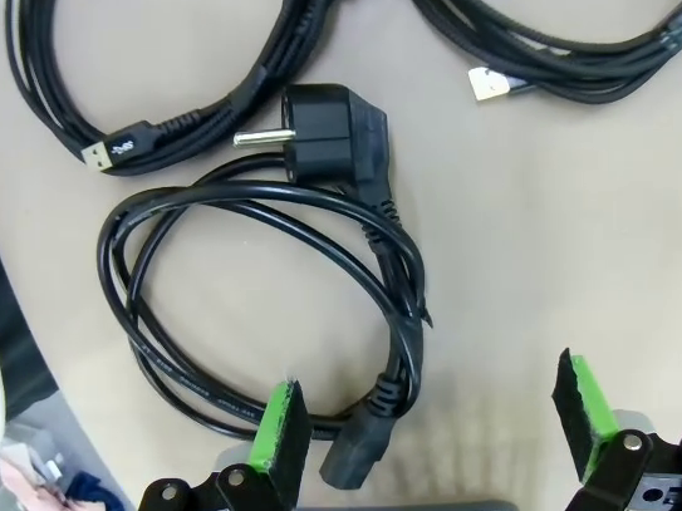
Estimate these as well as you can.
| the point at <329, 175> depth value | 15.5 centimeters |
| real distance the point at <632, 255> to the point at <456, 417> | 11.7 centimeters |
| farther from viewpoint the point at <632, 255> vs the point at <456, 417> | The point at <456, 417> |
